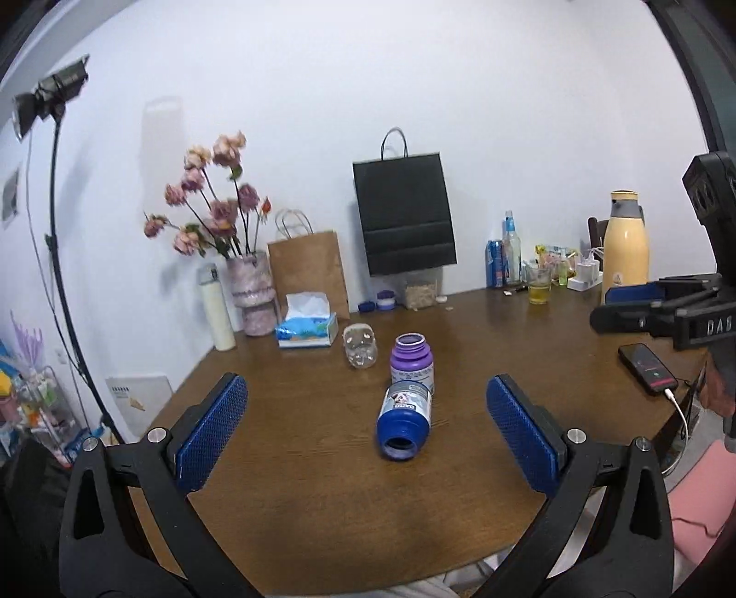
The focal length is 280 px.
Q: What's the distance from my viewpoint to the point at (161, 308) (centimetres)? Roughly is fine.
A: About 83 cm
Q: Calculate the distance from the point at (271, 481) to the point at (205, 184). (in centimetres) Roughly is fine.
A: About 85 cm
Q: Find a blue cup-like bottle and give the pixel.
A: (405, 421)
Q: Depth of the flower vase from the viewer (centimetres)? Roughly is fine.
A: About 74 cm
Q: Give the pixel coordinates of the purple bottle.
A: (412, 364)
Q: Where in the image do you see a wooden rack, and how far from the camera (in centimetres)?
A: This photo doesn't show any wooden rack.
